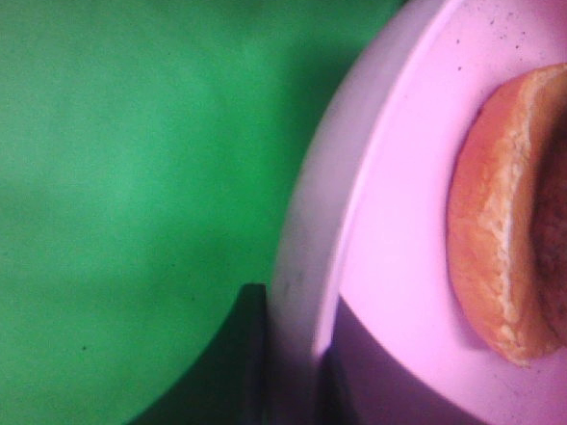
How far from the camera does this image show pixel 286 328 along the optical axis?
9.2 cm

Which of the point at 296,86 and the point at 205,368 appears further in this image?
the point at 296,86

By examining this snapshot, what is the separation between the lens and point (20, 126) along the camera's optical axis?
0.150 meters

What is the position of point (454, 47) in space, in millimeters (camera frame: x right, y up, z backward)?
(48, 46, -134)

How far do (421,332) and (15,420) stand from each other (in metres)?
0.145

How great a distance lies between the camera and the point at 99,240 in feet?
0.574

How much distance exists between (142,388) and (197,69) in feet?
0.431

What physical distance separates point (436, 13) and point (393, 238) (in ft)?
0.231

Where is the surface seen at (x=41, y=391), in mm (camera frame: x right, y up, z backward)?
(-88, -65, -178)

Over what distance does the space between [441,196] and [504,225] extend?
2.0 cm

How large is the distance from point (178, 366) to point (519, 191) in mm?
152

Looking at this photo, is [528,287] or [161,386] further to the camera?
[161,386]

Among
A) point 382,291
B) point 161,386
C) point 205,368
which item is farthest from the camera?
point 161,386

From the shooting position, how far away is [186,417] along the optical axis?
2.54 inches

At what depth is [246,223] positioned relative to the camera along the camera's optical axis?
21.4 centimetres

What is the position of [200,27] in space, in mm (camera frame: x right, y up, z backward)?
(-31, 69, -178)

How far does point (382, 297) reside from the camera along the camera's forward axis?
5.55 inches

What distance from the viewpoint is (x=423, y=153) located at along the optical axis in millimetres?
143

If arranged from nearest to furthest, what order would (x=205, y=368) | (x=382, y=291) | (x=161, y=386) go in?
1. (x=205, y=368)
2. (x=382, y=291)
3. (x=161, y=386)

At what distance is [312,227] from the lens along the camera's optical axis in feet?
0.291

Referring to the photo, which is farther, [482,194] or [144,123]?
[144,123]

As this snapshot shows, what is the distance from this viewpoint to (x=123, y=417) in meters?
0.201

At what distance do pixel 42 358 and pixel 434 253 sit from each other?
0.141 m
